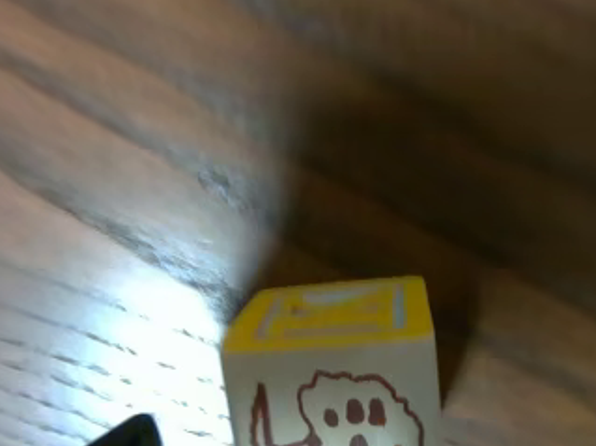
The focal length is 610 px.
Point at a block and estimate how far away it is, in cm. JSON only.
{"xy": [329, 346], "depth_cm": 8.5}
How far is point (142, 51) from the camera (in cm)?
10.4
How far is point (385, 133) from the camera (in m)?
0.107
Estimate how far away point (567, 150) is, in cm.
10.7
